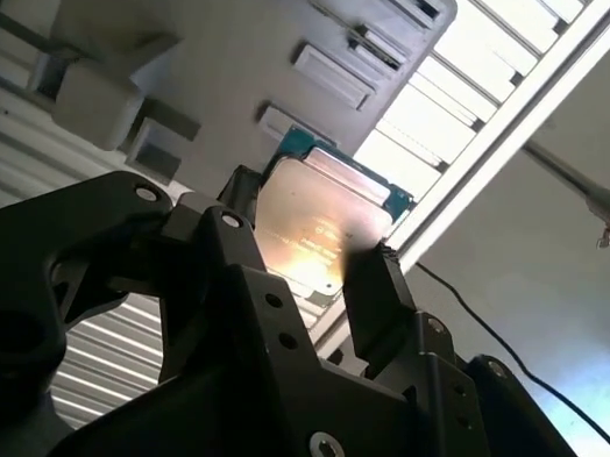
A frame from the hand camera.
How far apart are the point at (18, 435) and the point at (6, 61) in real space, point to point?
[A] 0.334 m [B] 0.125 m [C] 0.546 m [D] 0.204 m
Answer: A
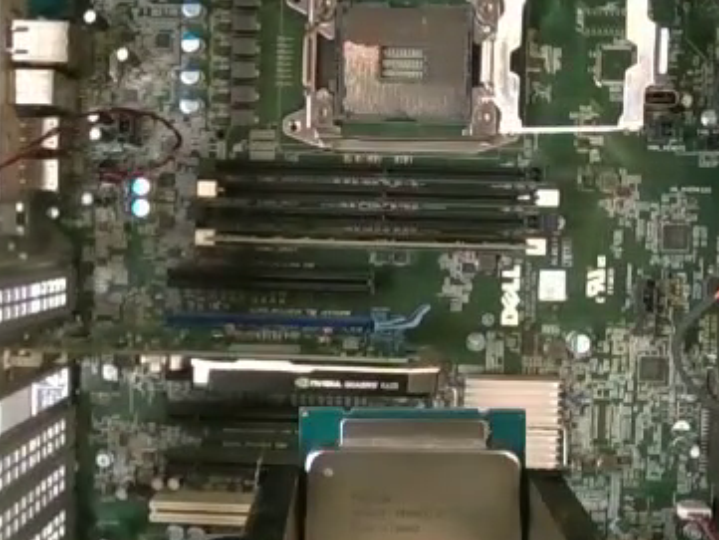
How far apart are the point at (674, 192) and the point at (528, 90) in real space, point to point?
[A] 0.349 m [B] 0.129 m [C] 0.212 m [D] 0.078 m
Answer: D
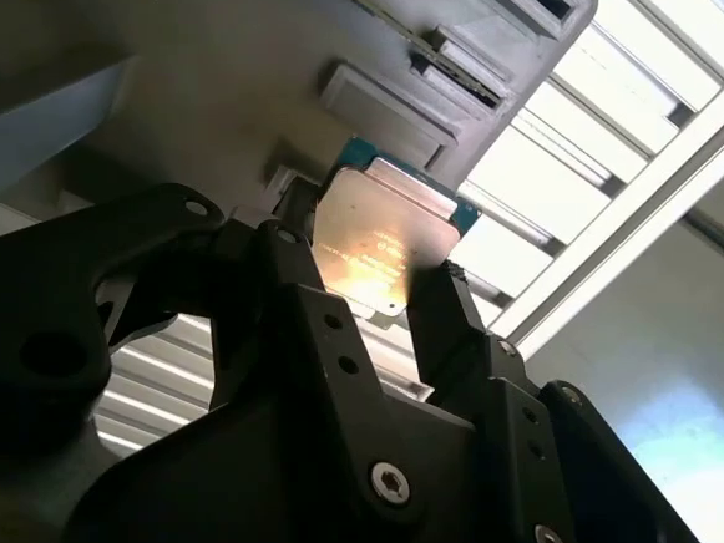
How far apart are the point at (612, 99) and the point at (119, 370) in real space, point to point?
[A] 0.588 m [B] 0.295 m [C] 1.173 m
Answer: B
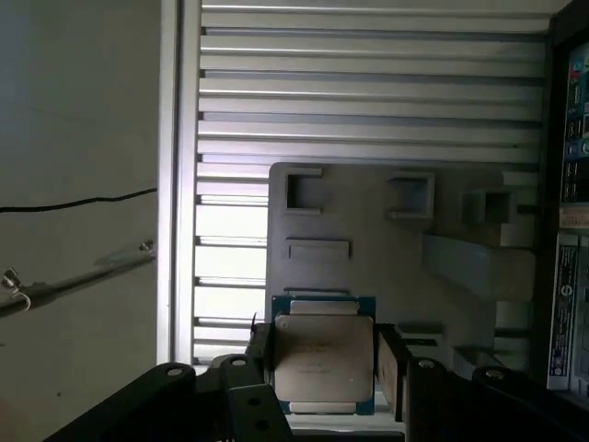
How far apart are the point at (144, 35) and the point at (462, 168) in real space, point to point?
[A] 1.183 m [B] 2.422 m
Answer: A
